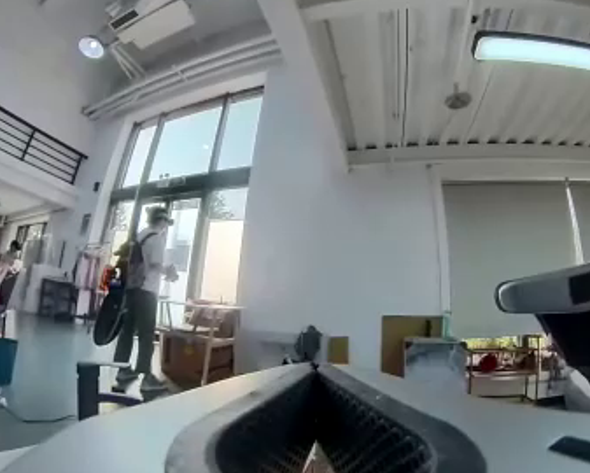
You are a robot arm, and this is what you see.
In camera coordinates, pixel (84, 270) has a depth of 464cm.
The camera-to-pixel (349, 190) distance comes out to 340cm.
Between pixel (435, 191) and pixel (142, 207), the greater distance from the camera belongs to pixel (142, 207).
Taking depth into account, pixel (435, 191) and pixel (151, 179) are 525cm apart.
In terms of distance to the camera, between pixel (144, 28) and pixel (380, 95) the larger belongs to pixel (144, 28).
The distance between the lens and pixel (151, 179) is 516cm.
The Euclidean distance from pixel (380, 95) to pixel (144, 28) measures 498cm.
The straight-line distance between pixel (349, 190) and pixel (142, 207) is 415cm.
